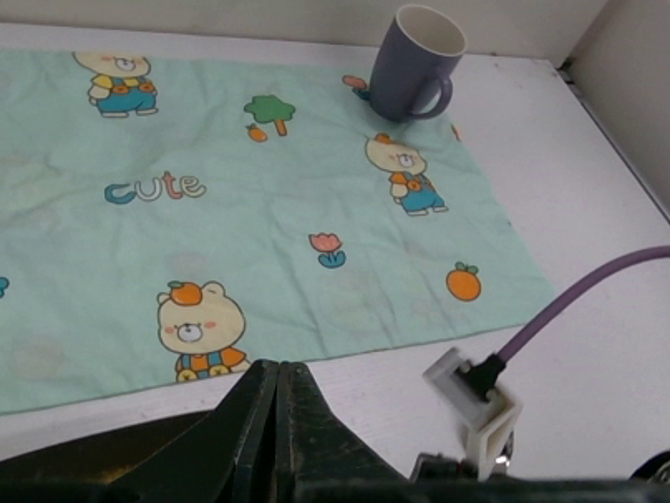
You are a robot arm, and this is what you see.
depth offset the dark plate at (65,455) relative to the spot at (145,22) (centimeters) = -28.6
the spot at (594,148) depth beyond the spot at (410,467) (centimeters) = 38.2
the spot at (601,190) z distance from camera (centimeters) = 81.6
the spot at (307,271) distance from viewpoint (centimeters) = 56.2
